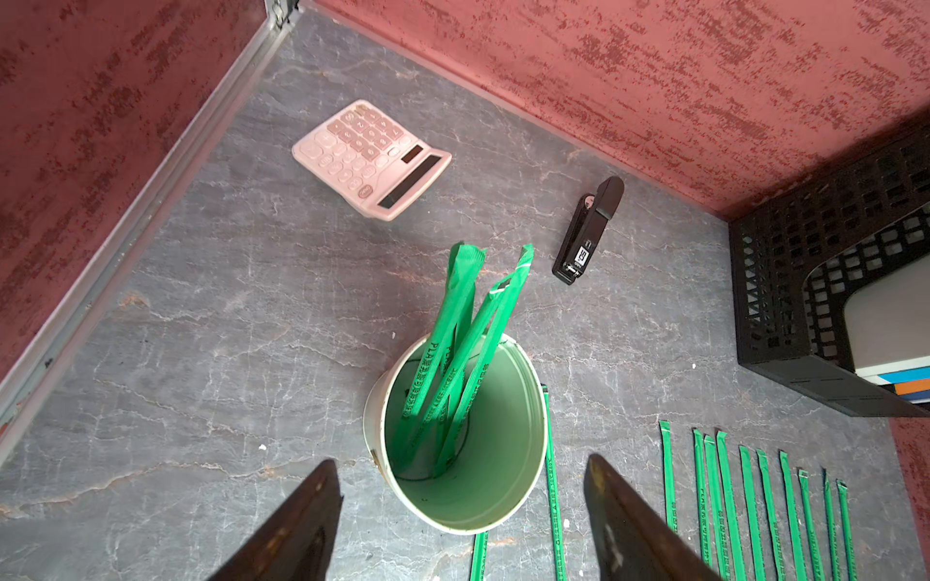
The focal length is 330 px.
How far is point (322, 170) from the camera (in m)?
0.355
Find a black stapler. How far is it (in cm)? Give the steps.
Location: (596, 208)
Endpoints: (559, 279), (612, 176)
Size in the image = sqrt((612 - 559)**2 + (279 - 176)**2) = 116 px
Physical size ~ 15.1 cm
Distance from the camera = focal length * physical size / size in the image = 330 * 15.1 / 116 = 43.0 cm
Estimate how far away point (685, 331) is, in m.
0.483
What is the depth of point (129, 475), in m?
0.249
